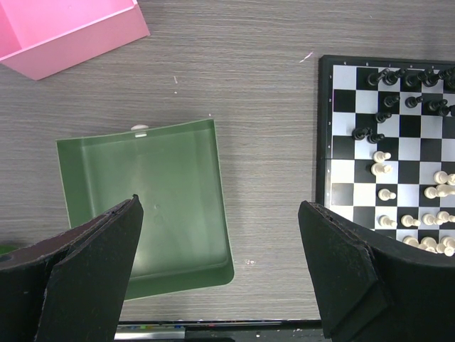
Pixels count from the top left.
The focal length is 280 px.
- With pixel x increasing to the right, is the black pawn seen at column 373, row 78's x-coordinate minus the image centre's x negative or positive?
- Positive
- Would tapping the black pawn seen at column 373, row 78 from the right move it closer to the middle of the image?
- Yes
